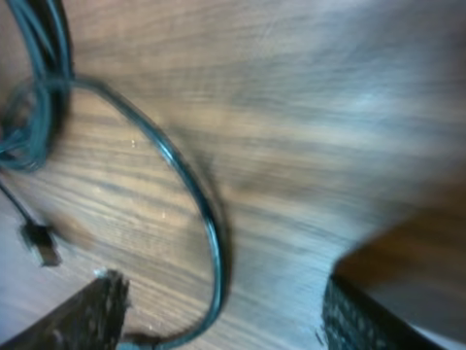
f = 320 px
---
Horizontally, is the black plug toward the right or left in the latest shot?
left

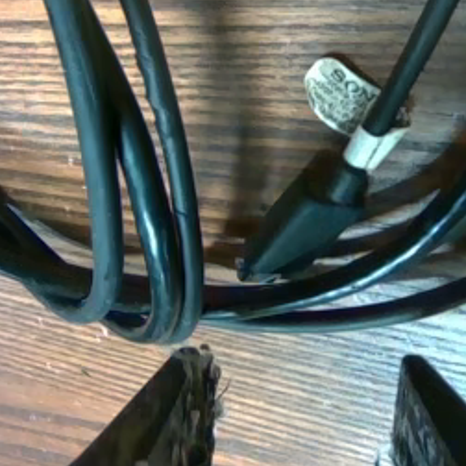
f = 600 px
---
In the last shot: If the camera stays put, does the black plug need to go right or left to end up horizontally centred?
left

